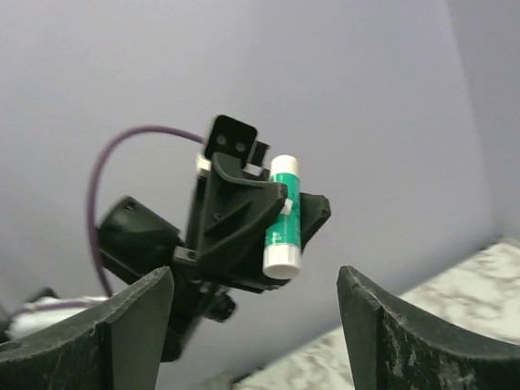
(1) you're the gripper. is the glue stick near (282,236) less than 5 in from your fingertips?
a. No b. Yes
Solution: b
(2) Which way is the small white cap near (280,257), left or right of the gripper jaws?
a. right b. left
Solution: a
